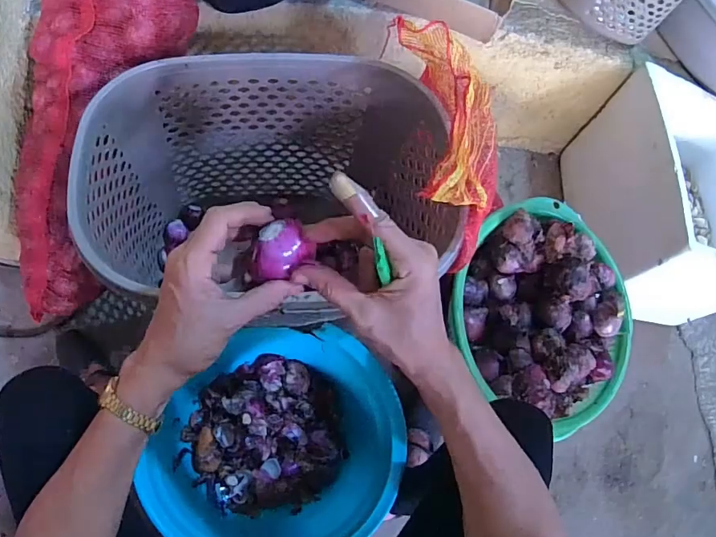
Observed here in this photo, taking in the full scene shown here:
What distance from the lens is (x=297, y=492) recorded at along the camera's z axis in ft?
2.598

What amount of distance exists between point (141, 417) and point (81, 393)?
0.140 metres

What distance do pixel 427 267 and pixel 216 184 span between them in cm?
59.9

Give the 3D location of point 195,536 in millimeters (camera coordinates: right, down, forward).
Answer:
(-216, 397, 623)

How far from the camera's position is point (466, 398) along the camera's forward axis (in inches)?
14.48

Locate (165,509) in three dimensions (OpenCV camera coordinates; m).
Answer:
(-0.259, 0.354, 0.617)

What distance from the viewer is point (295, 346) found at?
2.585 feet

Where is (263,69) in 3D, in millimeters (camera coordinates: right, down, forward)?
(-113, -259, 599)

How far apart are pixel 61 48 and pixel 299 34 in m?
0.367

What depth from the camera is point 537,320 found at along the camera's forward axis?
66.2cm

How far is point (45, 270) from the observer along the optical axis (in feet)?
2.106

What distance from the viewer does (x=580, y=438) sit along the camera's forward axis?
95.9cm

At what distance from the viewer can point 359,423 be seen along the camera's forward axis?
2.587ft

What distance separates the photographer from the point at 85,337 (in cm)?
79.8

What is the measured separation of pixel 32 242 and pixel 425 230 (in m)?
0.579

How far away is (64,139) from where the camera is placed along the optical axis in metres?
0.568

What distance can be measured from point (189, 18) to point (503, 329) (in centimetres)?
62.4

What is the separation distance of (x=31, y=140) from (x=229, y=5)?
357mm
